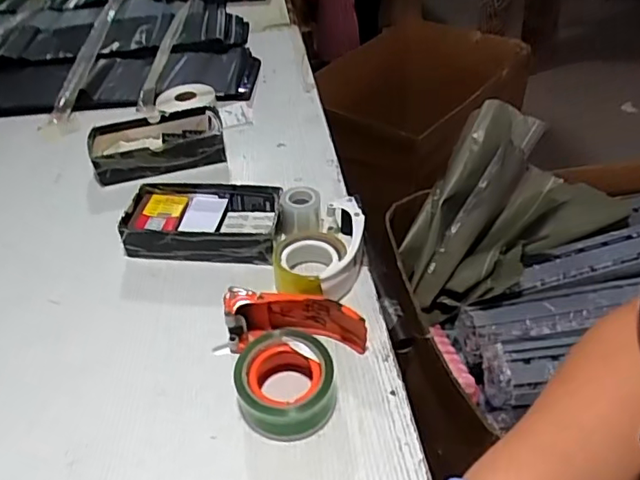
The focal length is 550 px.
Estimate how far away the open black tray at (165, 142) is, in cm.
93.9
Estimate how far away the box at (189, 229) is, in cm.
77.4
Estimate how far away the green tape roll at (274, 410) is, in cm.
55.3
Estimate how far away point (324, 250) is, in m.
0.67
